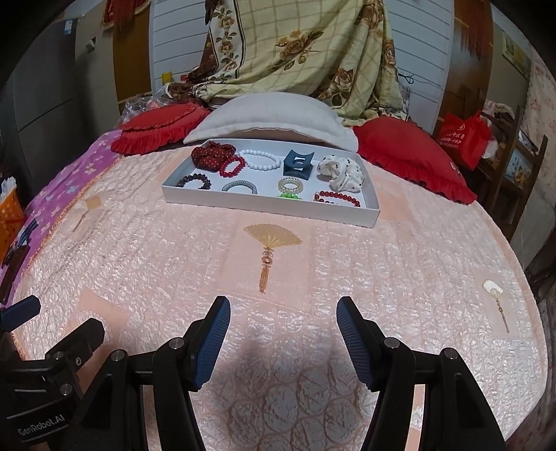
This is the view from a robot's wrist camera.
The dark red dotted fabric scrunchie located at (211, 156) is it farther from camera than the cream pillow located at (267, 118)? no
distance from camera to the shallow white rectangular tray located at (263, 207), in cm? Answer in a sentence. The distance from the camera to the shallow white rectangular tray located at (263, 207) is 29.8 centimetres.
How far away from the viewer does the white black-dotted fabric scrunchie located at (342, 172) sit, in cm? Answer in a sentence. The depth of the white black-dotted fabric scrunchie located at (342, 172) is 32.5 centimetres.
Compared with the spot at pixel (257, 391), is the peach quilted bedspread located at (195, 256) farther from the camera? yes
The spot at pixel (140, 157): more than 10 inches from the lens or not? yes
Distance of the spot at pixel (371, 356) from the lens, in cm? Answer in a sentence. In camera coordinates, the spot at pixel (371, 356) has a depth of 6.8 centimetres.
